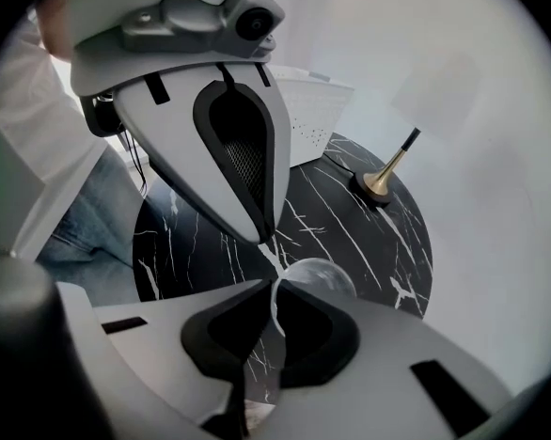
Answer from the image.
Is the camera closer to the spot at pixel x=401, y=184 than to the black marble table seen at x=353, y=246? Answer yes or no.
no

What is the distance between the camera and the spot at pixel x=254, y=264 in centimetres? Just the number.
24

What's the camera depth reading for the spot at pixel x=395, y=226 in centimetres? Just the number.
31

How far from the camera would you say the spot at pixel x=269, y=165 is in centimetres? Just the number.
10

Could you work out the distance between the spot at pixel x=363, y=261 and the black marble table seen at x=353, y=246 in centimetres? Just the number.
4

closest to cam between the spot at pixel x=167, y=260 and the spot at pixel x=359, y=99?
spot at pixel x=167, y=260

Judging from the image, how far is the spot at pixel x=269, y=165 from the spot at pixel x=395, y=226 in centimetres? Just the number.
39

